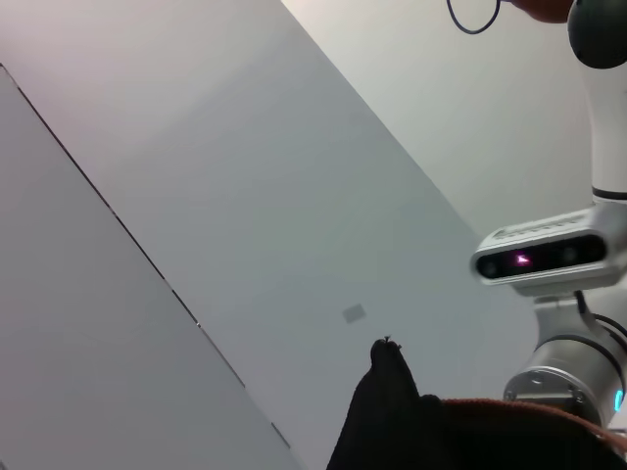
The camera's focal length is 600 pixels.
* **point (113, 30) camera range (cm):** 96.1
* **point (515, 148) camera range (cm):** 81.1
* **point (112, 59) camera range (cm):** 95.9
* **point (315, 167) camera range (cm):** 87.2
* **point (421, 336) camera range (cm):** 82.5
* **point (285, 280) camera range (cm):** 87.3
